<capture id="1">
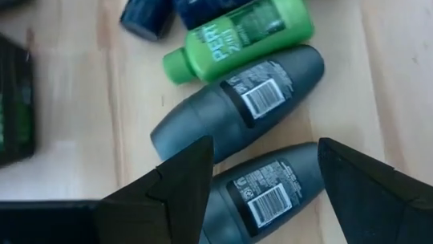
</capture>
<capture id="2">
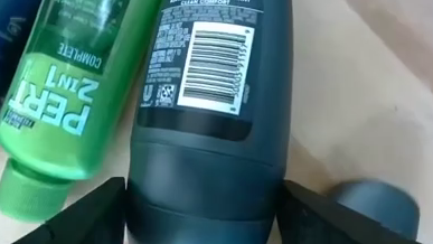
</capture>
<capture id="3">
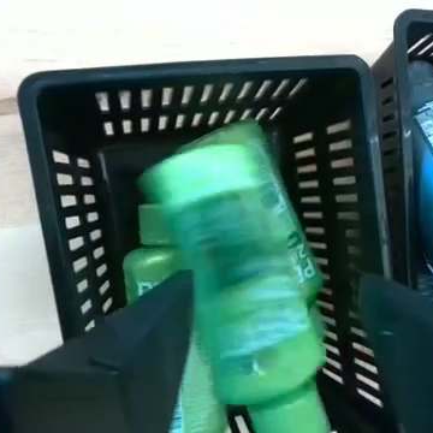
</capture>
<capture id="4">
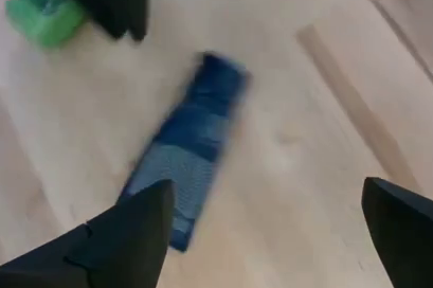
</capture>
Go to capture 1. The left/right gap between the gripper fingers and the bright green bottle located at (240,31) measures 1 cm to the left.
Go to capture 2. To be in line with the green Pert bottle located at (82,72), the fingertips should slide 3 cm to the left.
